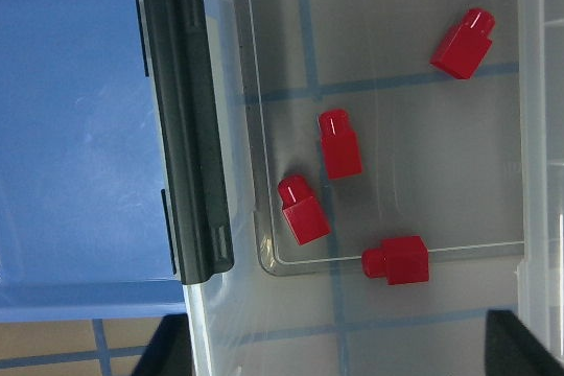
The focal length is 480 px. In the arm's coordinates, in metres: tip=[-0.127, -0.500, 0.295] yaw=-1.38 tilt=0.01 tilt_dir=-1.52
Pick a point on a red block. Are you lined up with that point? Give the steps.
Red block: at (465, 46)
Where the gripper would land: (309, 174)
Gap right in the image ≈ 0.128 m
Gap up in the image ≈ 0.111 m
Image right, in the arm's axes = (cos(yaw), sin(yaw)) = (cos(-1.38), sin(-1.38)) = (0.190, -0.982)
Image up, in the arm's axes = (-sin(yaw), cos(yaw)) = (0.982, 0.190)
Move = gap right * image right + gap up * image up = 0.128 * (0.190, -0.982) + 0.111 * (0.982, 0.190) = (0.133, -0.105) m
Target = tip + move = (-0.127, -0.500) + (0.133, -0.105) = (0.006, -0.605) m
Length of the move = sqrt(0.133^2 + (-0.105)^2) = 0.169 m
Lined up (within 0.02 m)? 0.169 >= 0.02, so no
